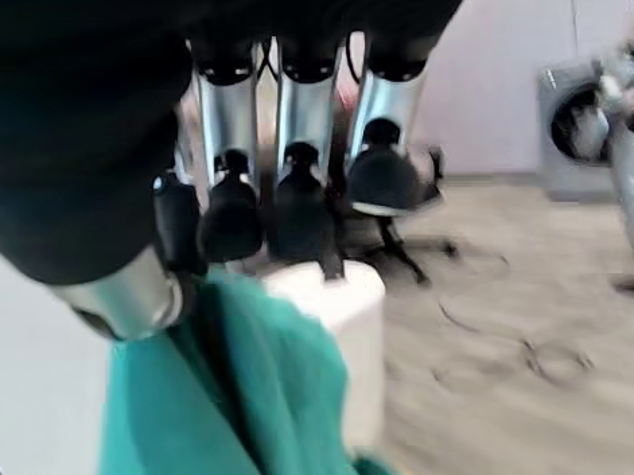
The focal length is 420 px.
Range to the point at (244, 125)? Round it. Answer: 11 centimeters
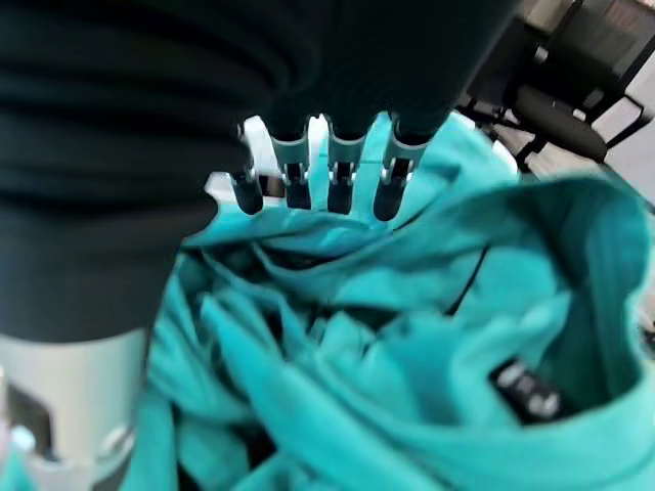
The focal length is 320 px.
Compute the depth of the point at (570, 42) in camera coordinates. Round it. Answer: 145 centimeters
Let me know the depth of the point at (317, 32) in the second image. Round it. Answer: 6 centimeters
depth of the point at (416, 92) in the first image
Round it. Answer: 11 centimeters
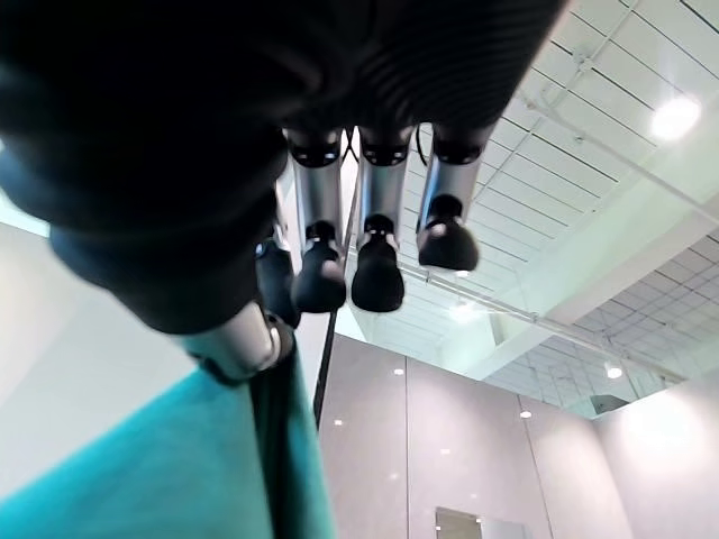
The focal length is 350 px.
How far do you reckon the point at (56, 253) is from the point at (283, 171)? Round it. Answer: 4 centimeters
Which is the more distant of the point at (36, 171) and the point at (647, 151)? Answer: the point at (647, 151)
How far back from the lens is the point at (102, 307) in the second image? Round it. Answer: 6 centimeters
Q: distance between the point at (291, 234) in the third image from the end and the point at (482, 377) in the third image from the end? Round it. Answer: 137 centimeters
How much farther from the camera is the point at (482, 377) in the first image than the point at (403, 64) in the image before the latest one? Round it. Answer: 127 centimeters
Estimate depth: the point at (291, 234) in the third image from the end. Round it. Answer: 12 centimeters
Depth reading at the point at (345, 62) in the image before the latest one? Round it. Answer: 7 centimeters
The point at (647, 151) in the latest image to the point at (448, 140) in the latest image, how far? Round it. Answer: 227 centimeters
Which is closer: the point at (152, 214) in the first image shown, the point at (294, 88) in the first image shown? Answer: the point at (152, 214) in the first image shown
